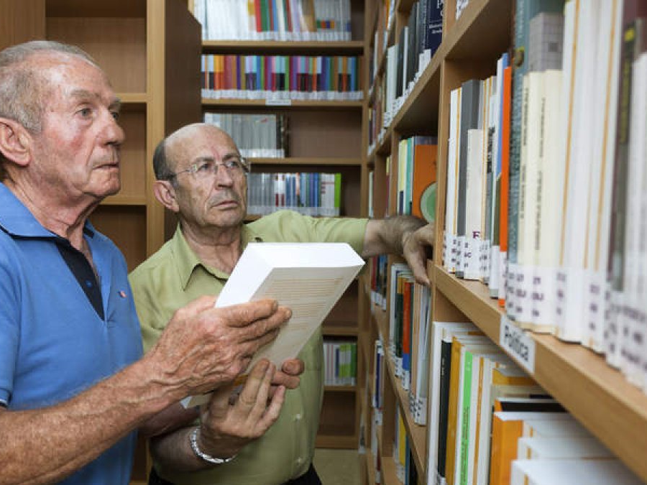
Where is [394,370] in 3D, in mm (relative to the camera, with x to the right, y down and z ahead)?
(200, 363, 1606)

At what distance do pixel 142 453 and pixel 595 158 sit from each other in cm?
215

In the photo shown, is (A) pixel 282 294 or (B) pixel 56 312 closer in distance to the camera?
(A) pixel 282 294

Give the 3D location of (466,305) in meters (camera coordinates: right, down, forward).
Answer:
(0.19, 0.08, 0.75)

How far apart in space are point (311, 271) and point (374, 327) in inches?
75.4

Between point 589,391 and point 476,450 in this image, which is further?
point 476,450

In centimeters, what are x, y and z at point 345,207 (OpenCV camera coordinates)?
(15, -24, 391)

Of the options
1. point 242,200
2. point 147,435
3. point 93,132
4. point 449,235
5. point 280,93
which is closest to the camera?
point 449,235

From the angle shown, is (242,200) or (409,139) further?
(242,200)

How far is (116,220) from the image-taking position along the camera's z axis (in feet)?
7.33

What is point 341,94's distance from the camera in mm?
3720

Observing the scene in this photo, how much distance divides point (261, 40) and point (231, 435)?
3.00 metres

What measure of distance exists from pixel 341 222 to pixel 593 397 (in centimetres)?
165

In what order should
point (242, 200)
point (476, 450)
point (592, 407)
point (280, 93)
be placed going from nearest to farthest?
point (592, 407)
point (476, 450)
point (242, 200)
point (280, 93)

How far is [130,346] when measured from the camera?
1.24 m

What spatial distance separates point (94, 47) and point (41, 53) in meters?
1.16

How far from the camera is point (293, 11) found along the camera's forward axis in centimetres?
364

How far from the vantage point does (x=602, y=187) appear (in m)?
0.43

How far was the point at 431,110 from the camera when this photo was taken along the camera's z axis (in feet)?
4.64

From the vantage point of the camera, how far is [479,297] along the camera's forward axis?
27.0 inches

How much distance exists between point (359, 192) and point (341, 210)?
178 mm

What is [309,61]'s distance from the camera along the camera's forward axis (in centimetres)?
368

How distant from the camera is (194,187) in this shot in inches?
71.8
